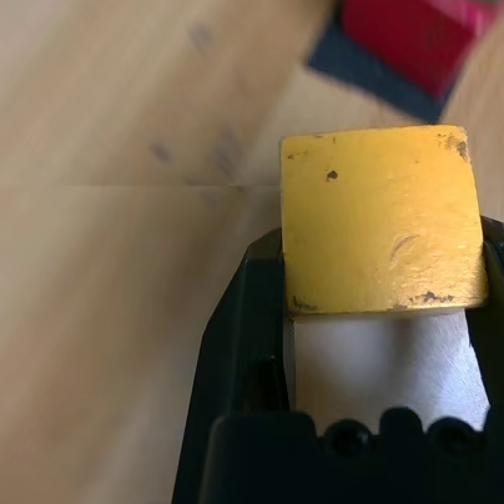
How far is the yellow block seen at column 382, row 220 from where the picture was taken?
10.3 centimetres or so.

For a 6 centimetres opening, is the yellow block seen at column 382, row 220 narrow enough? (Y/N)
Y

